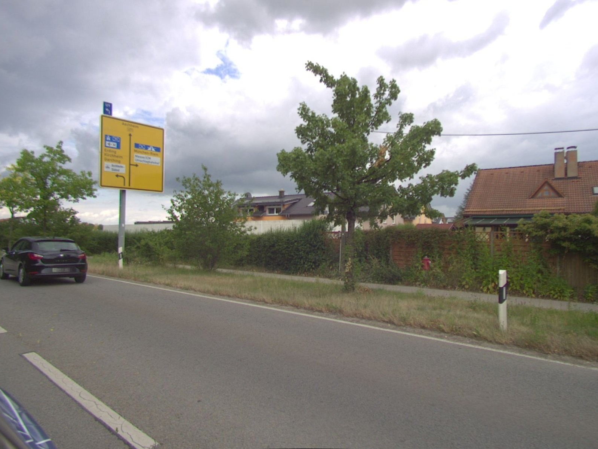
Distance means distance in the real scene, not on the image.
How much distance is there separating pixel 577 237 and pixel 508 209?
18403mm

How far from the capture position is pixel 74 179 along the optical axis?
2555 centimetres

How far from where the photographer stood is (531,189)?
95.7 ft

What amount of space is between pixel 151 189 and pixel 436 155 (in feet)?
55.2

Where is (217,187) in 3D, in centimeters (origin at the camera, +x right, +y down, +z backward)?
(-285, -126, -1313)

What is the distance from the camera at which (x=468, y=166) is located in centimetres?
851

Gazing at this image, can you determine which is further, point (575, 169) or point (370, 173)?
point (575, 169)

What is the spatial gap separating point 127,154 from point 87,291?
11712mm

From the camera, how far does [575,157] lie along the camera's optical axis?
1140 inches

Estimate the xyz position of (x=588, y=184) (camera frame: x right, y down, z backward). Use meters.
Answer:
(21.73, -2.92, -27.34)

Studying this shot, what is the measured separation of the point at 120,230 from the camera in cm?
3175

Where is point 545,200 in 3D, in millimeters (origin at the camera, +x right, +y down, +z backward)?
(18439, -1755, -27316)

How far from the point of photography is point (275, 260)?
18.6 m

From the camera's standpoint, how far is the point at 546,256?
11.5 meters

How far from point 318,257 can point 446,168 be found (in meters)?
8.98

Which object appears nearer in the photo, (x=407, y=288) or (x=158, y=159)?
(x=407, y=288)

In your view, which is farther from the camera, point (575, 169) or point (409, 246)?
point (575, 169)

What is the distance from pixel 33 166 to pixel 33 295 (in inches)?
738

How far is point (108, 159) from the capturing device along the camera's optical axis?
19160mm

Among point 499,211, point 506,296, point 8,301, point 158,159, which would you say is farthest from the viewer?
point 499,211

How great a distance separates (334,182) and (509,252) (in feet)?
24.5

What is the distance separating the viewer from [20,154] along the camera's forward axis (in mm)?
25452

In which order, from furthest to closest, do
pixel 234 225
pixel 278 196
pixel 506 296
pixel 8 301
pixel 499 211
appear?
1. pixel 278 196
2. pixel 499 211
3. pixel 234 225
4. pixel 506 296
5. pixel 8 301
